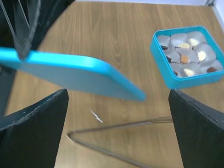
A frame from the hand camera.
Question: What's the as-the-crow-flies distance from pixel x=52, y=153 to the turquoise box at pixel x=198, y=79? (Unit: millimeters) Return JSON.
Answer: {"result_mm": 527}

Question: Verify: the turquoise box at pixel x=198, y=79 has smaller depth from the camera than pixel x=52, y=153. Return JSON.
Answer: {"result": false}

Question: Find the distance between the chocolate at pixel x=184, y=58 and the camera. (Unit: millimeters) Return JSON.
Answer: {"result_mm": 587}

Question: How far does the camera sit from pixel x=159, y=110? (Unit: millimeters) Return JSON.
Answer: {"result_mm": 523}

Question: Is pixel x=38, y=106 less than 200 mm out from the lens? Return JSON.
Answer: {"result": true}

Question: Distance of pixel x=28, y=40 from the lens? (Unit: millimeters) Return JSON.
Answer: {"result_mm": 216}

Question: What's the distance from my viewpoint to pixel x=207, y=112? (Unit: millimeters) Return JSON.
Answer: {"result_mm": 90}

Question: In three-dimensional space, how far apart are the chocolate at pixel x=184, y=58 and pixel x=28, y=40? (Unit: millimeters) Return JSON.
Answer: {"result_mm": 500}

